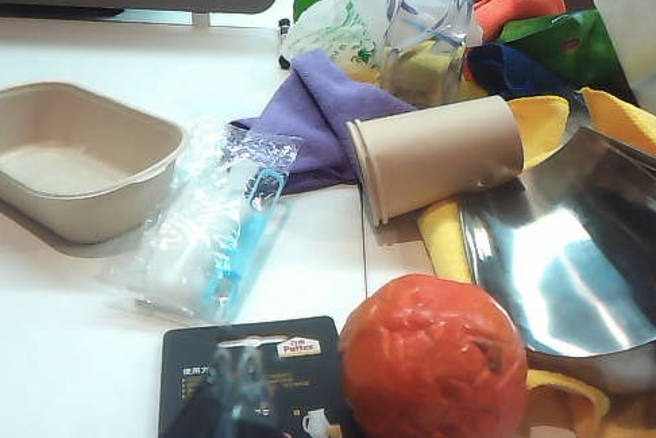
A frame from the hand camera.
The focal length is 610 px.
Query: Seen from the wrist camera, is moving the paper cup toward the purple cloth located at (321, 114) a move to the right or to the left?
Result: left
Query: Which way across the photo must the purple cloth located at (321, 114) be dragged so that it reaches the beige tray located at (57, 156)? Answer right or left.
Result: left
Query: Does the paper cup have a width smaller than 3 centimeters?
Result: No
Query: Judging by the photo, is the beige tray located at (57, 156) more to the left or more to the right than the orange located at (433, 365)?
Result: left
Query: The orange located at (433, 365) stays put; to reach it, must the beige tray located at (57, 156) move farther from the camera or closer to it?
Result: closer
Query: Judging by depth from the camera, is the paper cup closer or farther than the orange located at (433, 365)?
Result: farther
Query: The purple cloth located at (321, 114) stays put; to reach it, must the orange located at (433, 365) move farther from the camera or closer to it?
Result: farther
